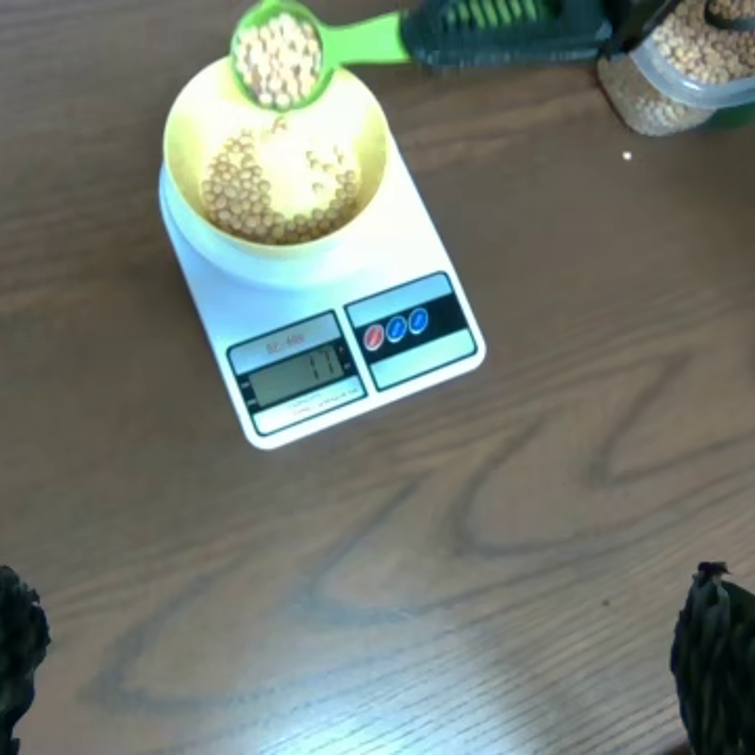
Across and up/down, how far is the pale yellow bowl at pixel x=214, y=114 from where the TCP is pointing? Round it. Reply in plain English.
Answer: The in-plane displacement between the gripper axis and the pale yellow bowl amounts to 8 cm left and 4 cm up.
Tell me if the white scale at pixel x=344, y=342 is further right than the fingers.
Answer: No
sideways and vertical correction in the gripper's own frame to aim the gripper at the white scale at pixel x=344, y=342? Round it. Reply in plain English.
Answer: The sideways and vertical offset from the gripper's axis to the white scale at pixel x=344, y=342 is 1 cm left and 8 cm down.
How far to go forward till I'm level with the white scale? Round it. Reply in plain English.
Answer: The forward offset of the white scale from the gripper's fingertips along the gripper's axis is 30 cm.
